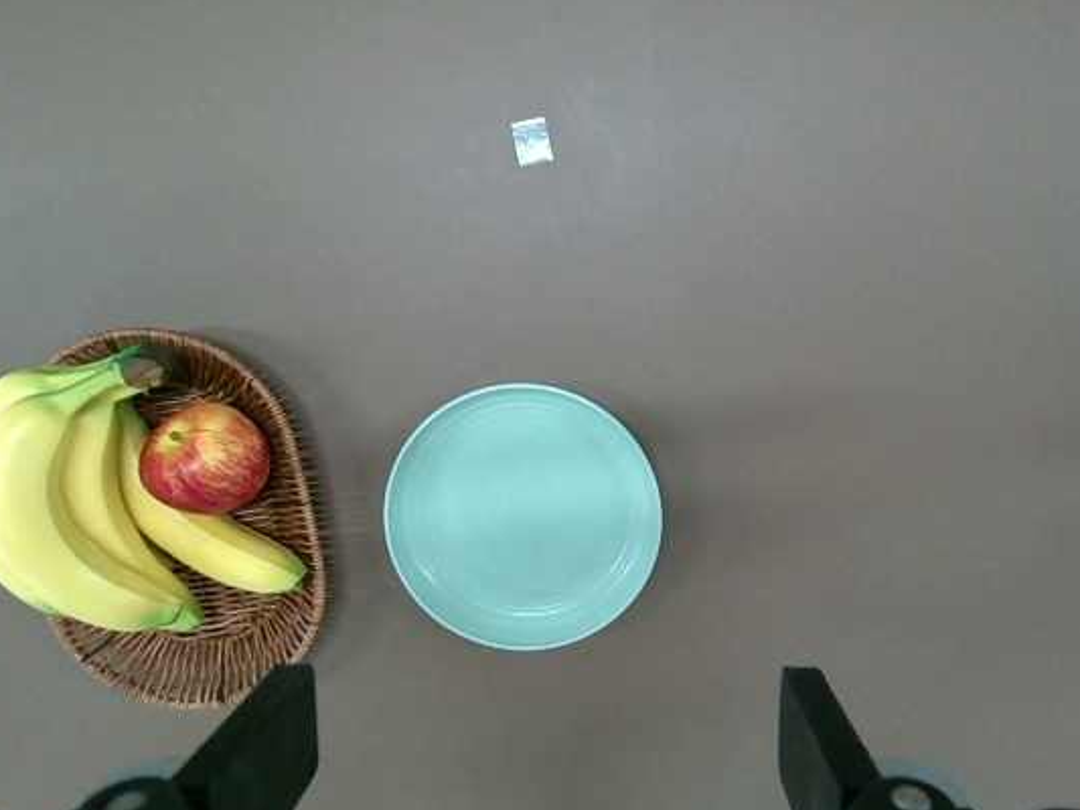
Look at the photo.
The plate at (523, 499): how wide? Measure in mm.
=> 197 millimeters.
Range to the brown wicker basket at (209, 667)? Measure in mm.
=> 586 millimeters.
